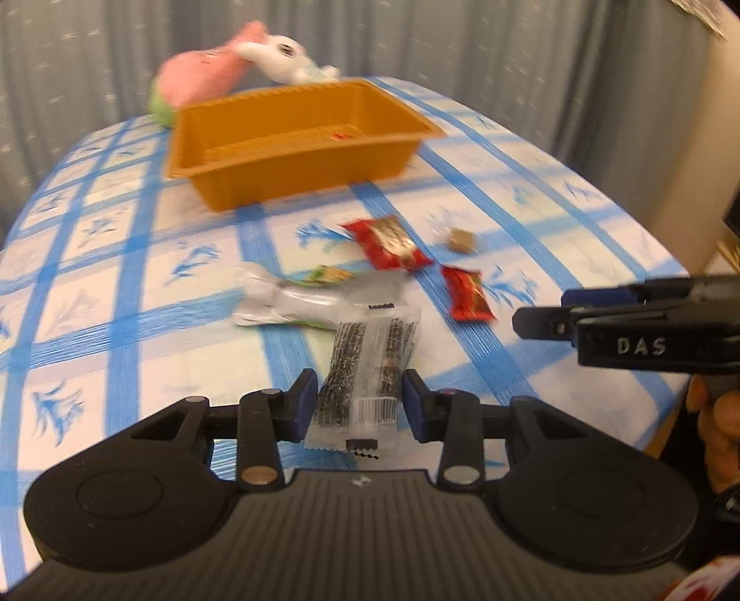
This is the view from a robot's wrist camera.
Query: Suppose the smaller red candy wrapper at (467, 293) is moved to where the crinkled silver foil wrapper at (296, 303) now sits. Which way does it go in the image, right or left?
Result: left
Query: To shift the view from the crinkled silver foil wrapper at (296, 303) toward the smaller red candy wrapper at (467, 293), should the camera pan left or right?
Result: right
